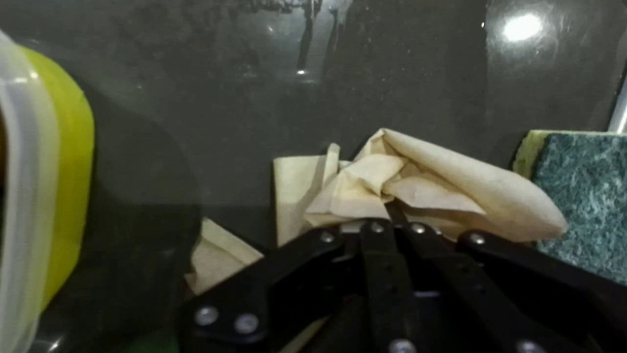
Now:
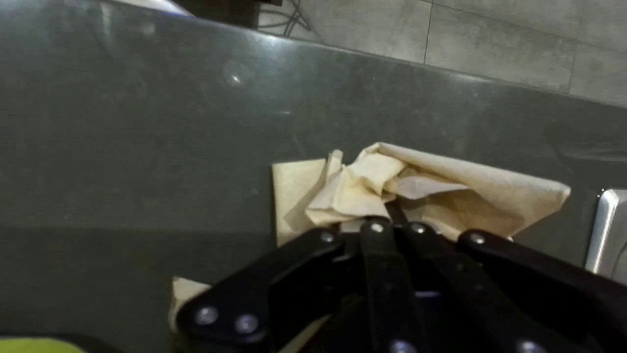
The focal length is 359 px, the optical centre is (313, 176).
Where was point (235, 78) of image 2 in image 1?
out of view
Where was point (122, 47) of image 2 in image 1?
out of view
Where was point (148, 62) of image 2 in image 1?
out of view
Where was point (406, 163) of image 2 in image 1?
moved
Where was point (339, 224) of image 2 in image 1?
moved
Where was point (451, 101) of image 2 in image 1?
out of view
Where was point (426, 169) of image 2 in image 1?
moved
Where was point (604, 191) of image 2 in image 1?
out of view
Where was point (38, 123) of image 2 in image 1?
out of view
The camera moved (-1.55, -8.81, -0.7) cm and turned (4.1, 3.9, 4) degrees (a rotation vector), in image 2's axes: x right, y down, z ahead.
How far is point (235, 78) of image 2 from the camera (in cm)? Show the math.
In image 1: out of view, so can't triangulate
Depth ≈ 15.5 cm
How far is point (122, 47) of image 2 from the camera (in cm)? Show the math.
In image 1: out of view, so can't triangulate
Depth ≈ 14.2 cm
